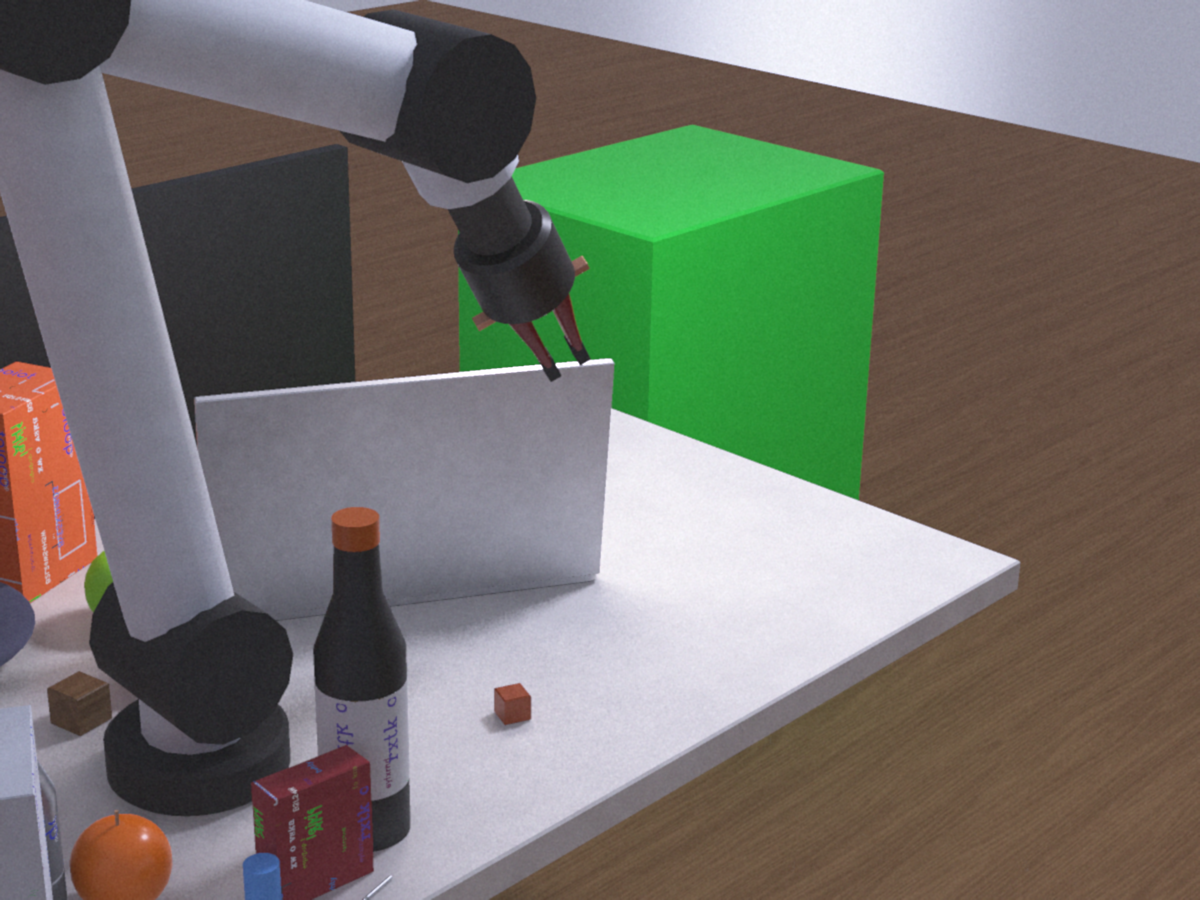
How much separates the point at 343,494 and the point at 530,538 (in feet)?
0.548

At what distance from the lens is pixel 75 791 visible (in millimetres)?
1355

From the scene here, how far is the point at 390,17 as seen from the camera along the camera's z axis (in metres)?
1.308

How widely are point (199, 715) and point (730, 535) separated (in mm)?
596

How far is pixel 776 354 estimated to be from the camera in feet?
8.450

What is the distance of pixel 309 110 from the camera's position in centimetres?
122.9

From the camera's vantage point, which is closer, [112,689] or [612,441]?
[112,689]

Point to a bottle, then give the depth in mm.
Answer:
(365, 673), 1242 mm

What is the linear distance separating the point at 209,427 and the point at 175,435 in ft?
0.773

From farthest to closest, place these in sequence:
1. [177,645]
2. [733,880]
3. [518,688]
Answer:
[733,880] > [518,688] > [177,645]

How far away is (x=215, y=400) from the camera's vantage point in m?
1.466

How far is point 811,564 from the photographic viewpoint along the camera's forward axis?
5.569 feet

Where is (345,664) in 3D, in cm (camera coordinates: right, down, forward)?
(-16.1, 13.6, 124.0)

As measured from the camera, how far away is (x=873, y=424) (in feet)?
11.972

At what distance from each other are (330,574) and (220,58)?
527 mm

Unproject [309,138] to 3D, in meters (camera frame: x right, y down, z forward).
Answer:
(-0.818, -0.878, 5.519)

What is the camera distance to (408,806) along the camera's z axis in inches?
51.53

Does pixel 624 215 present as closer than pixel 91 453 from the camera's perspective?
No
